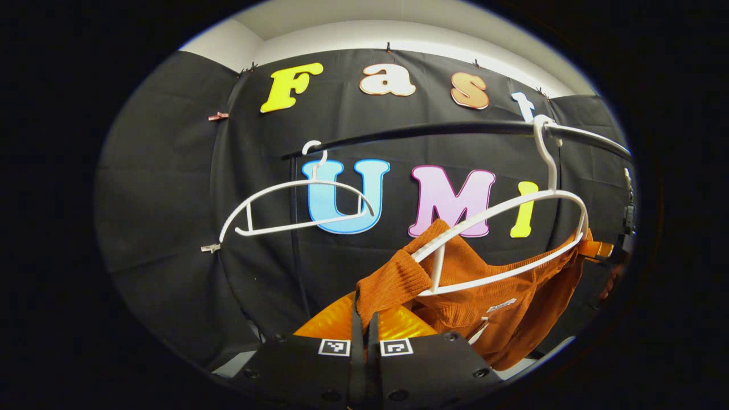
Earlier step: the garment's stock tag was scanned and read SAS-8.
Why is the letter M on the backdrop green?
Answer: It's not green; it's pinkish purple.
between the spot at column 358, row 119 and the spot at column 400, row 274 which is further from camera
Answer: spot at column 358, row 119
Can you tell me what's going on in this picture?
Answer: A gripper is close to an orange garment on a white hanger, with another white hanger on the rail and colourful letters on a black backdrop behind.
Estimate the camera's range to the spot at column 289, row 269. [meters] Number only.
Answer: 0.759
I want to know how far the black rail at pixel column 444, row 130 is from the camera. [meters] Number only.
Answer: 0.186
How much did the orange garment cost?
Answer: I can't tell its price from the photo.
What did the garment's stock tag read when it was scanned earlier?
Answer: The stock tag read SAS-8.
